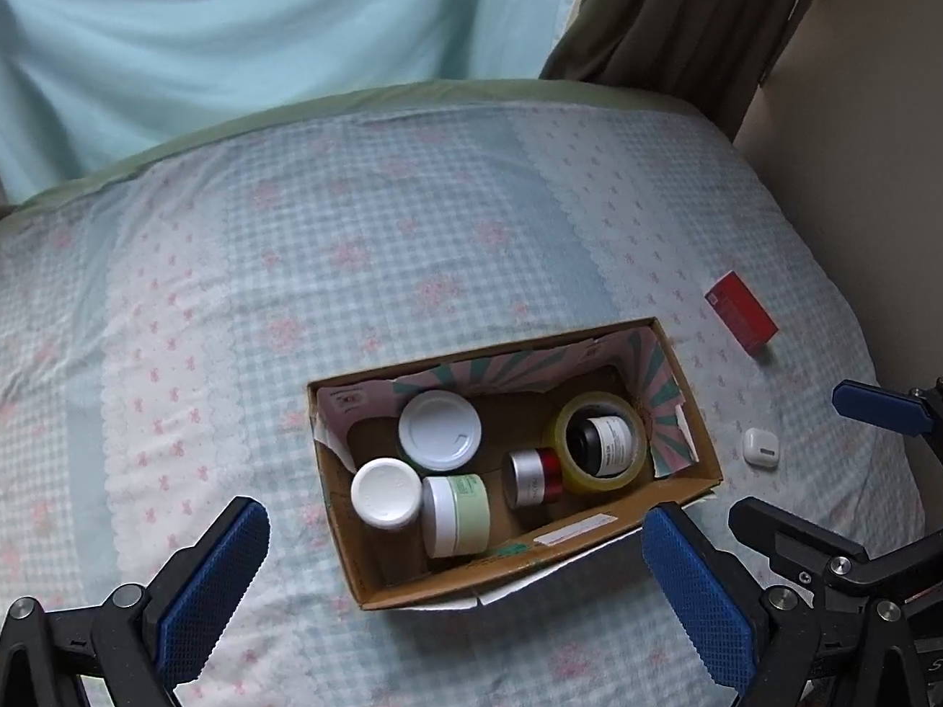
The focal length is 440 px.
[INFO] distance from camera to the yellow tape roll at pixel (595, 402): 0.400 metres
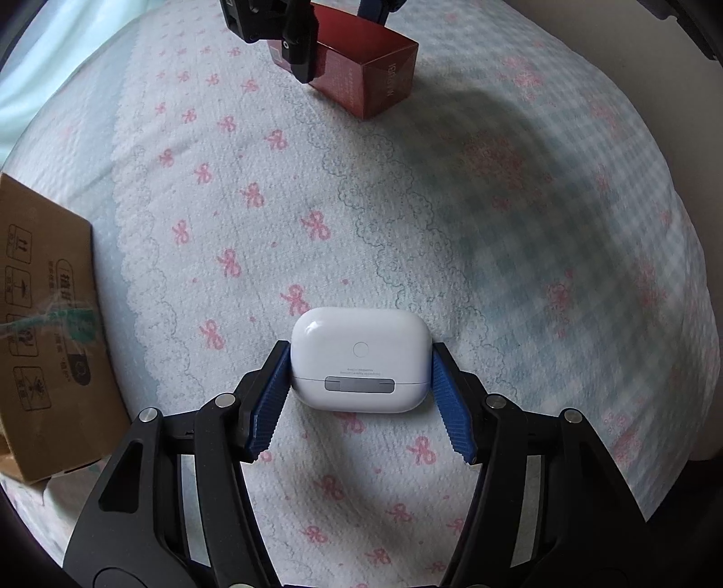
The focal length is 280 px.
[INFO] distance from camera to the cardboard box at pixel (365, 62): 0.101 metres
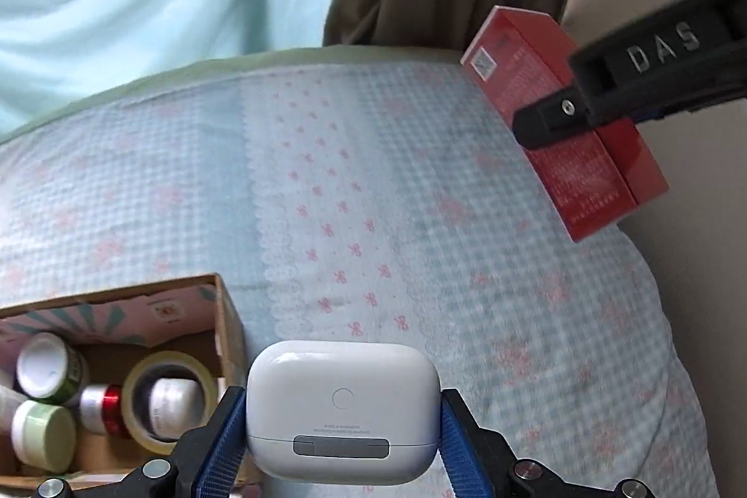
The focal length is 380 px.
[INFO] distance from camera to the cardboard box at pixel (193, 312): 0.330 metres
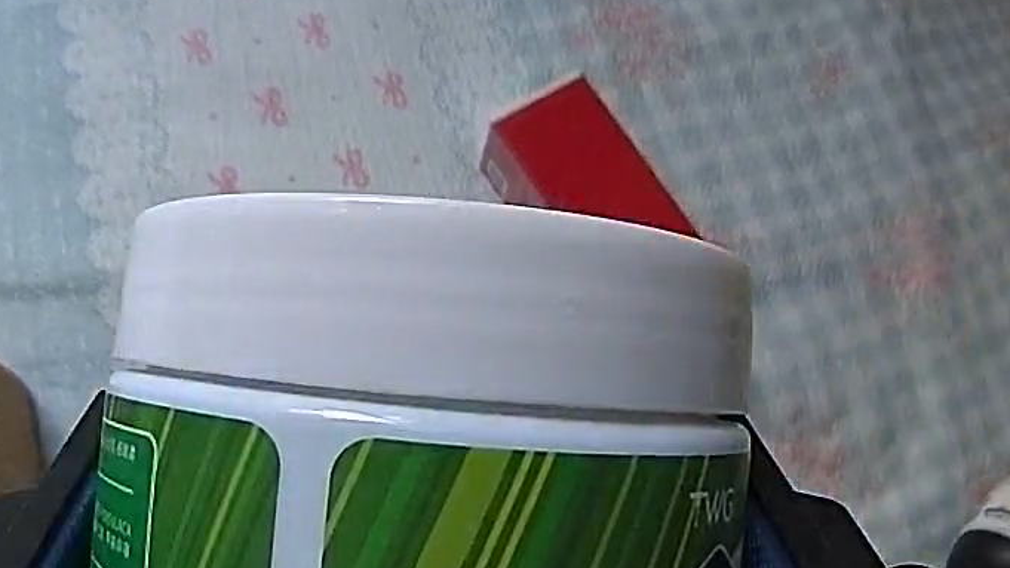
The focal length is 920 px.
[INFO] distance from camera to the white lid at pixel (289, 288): 0.070 metres
